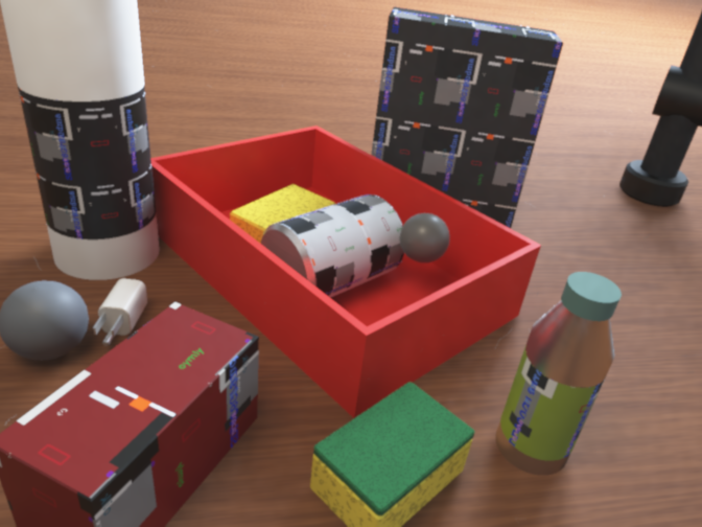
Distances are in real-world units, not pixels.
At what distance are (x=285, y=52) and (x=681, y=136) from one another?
2.564ft

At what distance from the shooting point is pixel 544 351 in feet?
1.105

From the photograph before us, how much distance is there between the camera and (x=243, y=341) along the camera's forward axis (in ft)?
1.155

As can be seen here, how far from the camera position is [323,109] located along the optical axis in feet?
3.078

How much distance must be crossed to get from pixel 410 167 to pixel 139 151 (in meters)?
0.283

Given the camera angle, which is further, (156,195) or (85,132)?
(156,195)

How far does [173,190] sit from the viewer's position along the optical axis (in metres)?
0.515

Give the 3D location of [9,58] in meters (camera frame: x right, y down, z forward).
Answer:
(-0.558, -0.336, 0.983)

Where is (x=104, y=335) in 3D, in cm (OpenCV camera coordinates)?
(-18.6, 5.4, 45.2)

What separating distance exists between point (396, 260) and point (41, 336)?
27.9cm

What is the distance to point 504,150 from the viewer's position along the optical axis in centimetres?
61.0

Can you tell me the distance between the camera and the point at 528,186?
76.7 cm

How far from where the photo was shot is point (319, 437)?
38.9cm

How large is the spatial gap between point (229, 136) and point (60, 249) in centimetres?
35.2

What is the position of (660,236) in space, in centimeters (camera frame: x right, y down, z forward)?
(37.0, -3.2, 68.4)

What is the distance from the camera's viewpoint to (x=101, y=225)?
482 mm

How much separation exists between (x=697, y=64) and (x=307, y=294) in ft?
1.915

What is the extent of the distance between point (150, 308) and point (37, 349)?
0.099 meters

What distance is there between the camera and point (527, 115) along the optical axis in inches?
23.11
